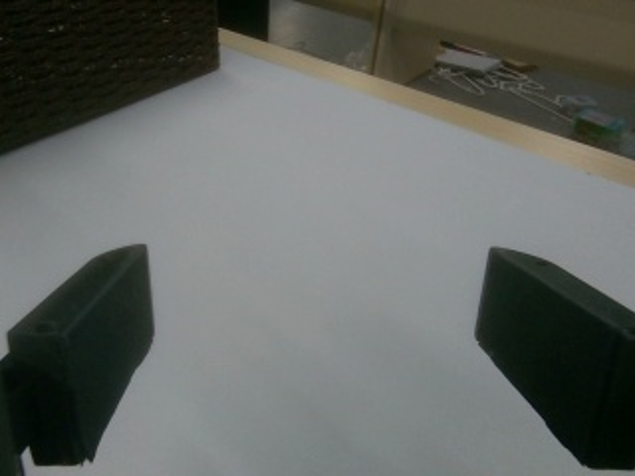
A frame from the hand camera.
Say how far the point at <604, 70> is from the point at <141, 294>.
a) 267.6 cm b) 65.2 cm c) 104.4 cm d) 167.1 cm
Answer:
d) 167.1 cm
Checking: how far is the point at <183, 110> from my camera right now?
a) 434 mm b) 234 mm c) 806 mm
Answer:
a) 434 mm
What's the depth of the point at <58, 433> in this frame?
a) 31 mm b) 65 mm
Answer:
b) 65 mm
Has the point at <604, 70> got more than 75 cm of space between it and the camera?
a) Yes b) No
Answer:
a) Yes
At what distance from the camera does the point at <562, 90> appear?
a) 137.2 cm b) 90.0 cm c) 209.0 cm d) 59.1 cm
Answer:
c) 209.0 cm
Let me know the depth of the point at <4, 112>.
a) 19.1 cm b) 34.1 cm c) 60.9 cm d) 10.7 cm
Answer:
b) 34.1 cm
